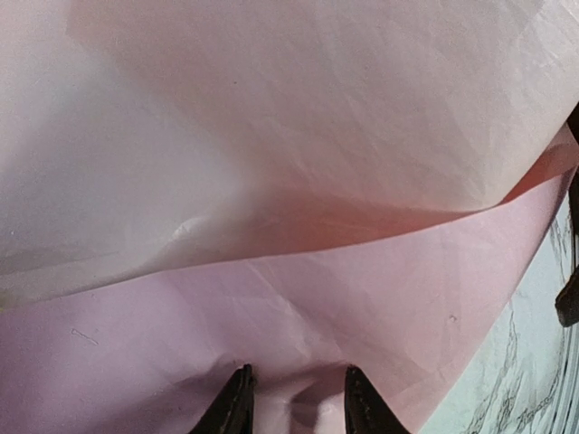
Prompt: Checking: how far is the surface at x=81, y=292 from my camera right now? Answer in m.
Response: About 0.091 m

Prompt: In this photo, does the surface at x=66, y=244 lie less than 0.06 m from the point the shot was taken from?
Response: No

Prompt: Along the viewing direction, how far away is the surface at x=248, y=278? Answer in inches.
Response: About 4.4 in

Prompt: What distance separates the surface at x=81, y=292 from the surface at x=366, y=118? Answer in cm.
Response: About 14.9 cm

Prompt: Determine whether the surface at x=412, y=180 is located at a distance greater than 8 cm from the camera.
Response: Yes

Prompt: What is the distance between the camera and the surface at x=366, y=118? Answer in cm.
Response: About 14.6 cm

